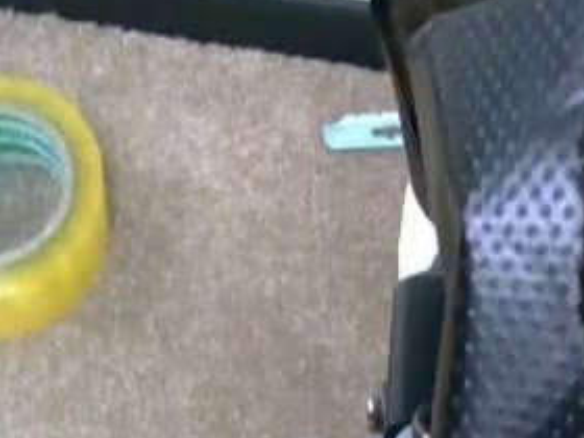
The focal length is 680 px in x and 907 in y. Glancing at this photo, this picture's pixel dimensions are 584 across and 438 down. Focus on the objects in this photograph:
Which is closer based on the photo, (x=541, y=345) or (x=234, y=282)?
(x=541, y=345)

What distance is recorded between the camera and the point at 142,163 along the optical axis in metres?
0.525

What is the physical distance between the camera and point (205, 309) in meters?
0.485

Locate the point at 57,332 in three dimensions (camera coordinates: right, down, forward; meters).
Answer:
(-0.147, 0.056, 0.470)

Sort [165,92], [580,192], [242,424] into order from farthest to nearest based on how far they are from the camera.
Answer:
[165,92], [242,424], [580,192]

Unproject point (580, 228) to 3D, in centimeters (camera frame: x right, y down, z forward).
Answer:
(3.1, 0.1, 6.9)

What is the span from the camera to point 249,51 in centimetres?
57.4

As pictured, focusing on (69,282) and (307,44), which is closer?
(69,282)

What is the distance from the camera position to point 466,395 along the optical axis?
75mm

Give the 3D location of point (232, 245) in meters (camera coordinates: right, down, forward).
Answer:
(-0.040, 0.015, 0.507)

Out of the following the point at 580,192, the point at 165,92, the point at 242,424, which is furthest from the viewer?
the point at 165,92

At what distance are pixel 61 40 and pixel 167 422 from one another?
24.1 centimetres

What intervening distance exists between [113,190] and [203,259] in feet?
0.242

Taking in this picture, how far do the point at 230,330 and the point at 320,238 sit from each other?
0.086m

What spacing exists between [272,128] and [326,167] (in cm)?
4.9

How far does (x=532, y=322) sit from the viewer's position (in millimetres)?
71

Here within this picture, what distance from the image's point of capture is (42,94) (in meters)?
0.487

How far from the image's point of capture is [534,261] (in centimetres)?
7.1

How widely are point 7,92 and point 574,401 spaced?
0.472m

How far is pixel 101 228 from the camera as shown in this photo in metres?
0.476

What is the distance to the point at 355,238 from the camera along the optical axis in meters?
0.519
